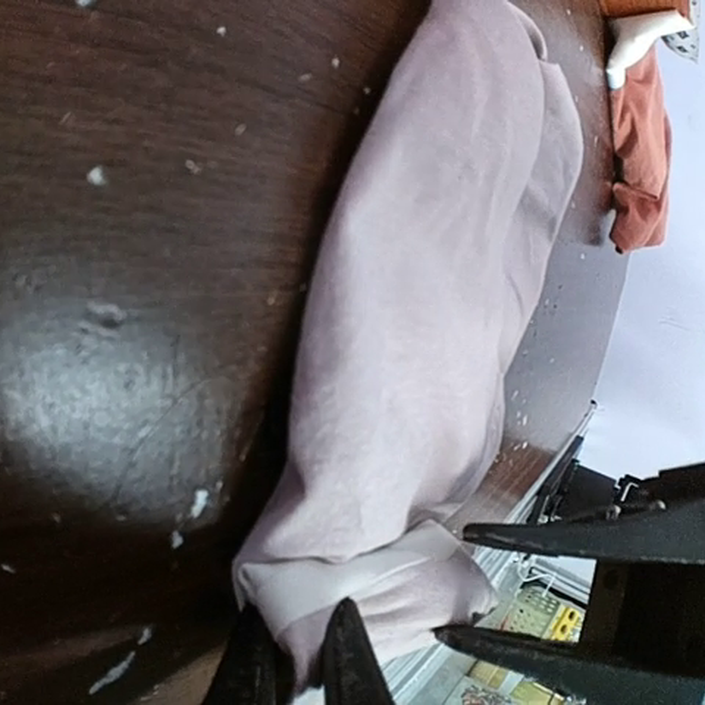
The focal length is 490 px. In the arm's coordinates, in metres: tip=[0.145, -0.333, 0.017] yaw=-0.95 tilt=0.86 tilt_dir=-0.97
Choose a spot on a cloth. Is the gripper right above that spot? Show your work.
Cloth: at (431, 270)
Where the gripper would land: (263, 593)
Offset right in the picture ≈ 0.039 m
Offset up in the picture ≈ 0.064 m
Picture right, in the arm's axes = (cos(yaw), sin(yaw)) = (cos(-0.95), sin(-0.95)) = (0.582, -0.813)
Picture up, in the arm's axes = (-sin(yaw), cos(yaw)) = (0.813, 0.582)
Move = offset right * picture right + offset up * picture up = 0.039 * (0.582, -0.813) + 0.064 * (0.813, 0.582) = (0.075, 0.006) m
New position = tip + move = (0.145, -0.333) + (0.075, 0.006) = (0.220, -0.327) m
Length of the move = sqrt(0.075^2 + 0.006^2) = 0.075 m
Lined up (within 0.02 m)? 0.075 >= 0.02, so no
